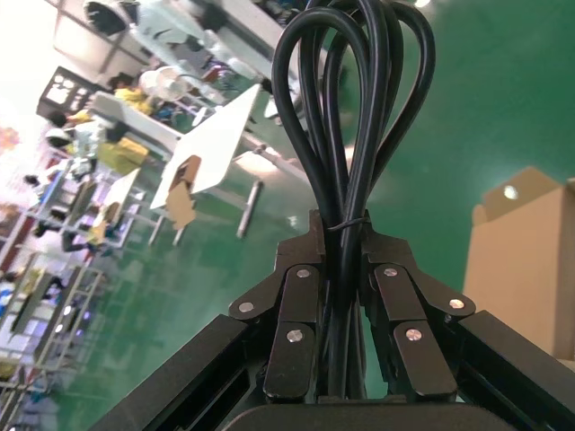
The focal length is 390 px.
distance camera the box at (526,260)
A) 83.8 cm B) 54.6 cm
B) 54.6 cm

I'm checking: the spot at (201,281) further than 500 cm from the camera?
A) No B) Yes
A) No

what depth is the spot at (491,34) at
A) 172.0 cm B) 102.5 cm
A) 172.0 cm

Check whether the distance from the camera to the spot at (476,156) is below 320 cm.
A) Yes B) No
A) Yes

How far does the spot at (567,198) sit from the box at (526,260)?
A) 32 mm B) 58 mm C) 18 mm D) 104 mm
D) 104 mm

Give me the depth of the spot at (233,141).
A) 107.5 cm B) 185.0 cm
B) 185.0 cm

